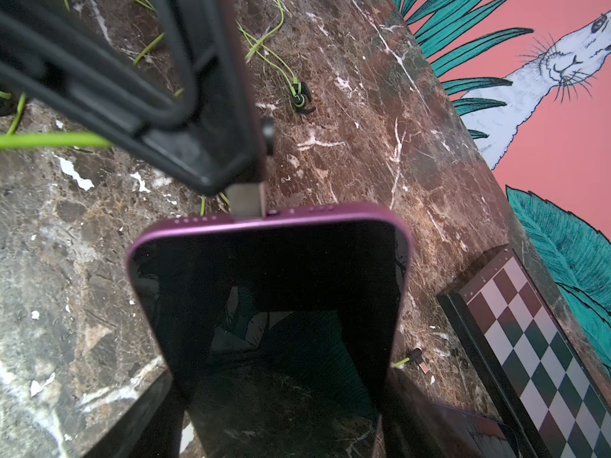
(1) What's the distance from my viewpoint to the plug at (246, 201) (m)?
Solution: 0.054 m
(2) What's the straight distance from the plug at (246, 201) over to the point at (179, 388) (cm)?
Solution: 6.0 cm
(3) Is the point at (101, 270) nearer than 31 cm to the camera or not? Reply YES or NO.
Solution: YES
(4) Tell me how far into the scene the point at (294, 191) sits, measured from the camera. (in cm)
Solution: 26.9 cm
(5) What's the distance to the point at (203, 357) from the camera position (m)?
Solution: 0.071 m
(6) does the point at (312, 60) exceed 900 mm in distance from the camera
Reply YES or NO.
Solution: NO
